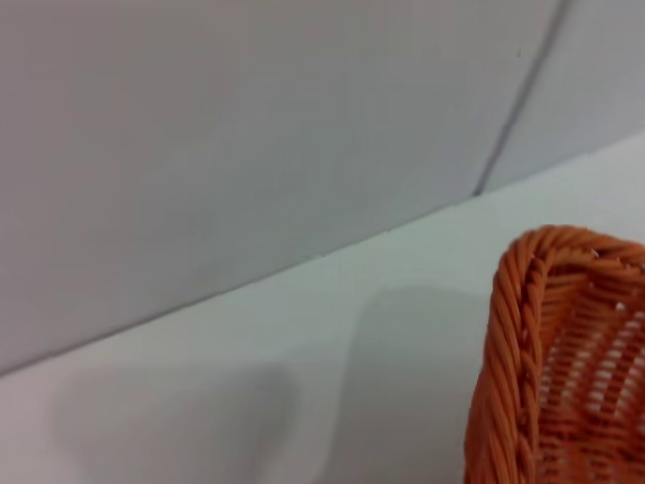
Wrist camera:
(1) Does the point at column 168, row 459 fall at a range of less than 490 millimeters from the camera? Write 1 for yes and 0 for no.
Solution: 1
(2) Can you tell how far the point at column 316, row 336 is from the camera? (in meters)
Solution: 0.338 meters.
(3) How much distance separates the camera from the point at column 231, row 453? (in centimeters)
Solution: 29.7 centimeters.
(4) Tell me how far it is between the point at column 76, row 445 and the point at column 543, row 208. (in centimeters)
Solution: 30.4 centimeters.
